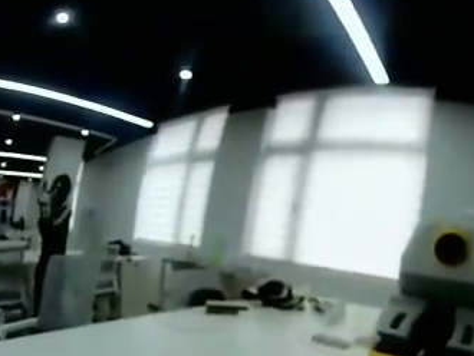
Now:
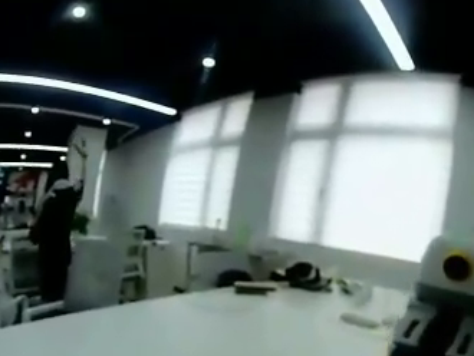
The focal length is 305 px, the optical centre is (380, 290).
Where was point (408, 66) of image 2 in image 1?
[383, 80]
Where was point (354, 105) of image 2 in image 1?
[328, 120]
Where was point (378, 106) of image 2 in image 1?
[352, 121]
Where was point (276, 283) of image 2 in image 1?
[248, 302]
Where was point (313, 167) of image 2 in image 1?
[287, 182]
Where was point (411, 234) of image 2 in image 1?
[384, 250]
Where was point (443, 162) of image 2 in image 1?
[416, 177]
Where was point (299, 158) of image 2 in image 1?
[273, 174]
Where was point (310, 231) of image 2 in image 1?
[283, 248]
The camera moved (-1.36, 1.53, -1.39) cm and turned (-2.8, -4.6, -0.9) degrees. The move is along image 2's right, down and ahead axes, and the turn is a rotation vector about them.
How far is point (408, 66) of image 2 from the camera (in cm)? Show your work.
Same point in image 1: (383, 80)
Lens distortion: too large to triangulate
Depth ≈ 200.3 cm
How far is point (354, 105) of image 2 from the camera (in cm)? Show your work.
Same point in image 1: (328, 120)
Lens distortion: too large to triangulate
Depth ≈ 251.1 cm
